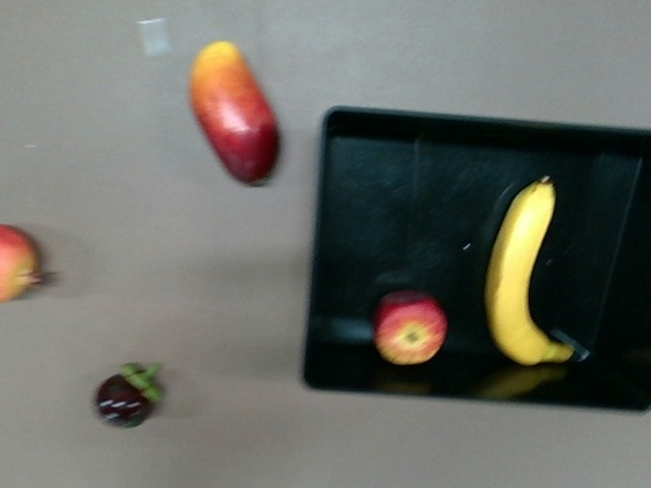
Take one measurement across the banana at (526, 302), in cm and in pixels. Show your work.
Real size ~ 16.9 cm
Opposite edges: (514, 197), (533, 363)
Size in pixels = sqrt((533 - 514)**2 + (363 - 197)**2) = 167 px
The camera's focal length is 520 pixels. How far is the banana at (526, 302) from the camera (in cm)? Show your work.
Distance = focal length * real size / size in pixels = 520 * 16.9 / 167 = 52.6 cm
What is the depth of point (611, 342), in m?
0.525
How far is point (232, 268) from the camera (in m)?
0.540
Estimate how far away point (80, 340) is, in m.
0.570
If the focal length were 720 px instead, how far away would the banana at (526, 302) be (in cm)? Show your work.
Distance = focal length * real size / size in pixels = 720 * 16.9 / 167 = 72.9 cm
